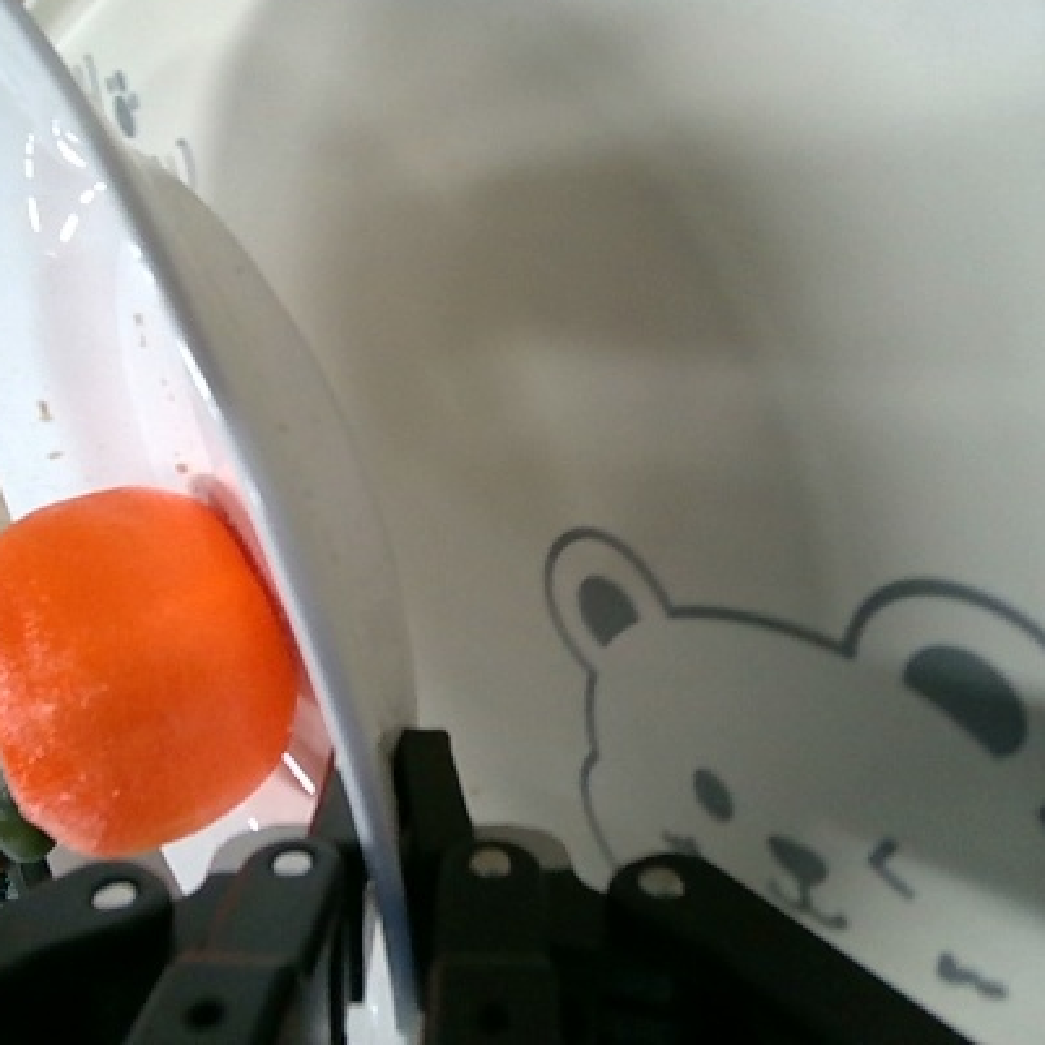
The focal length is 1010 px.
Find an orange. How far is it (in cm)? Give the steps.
Pixel: (128, 647)
Edge pixels: (70, 501), (193, 830)
Apparent span = sqrt((193 - 70)^2 + (830 - 501)^2) = 351 px
Physical span: about 6.9 cm
Distance = focal length * physical span / apparent span = 1010 * 6.9 / 351 = 19.9 cm
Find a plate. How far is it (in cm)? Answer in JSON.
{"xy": [128, 353], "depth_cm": 22.9}
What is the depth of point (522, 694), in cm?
22.3
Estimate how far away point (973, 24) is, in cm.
10.7
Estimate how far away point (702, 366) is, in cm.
15.3
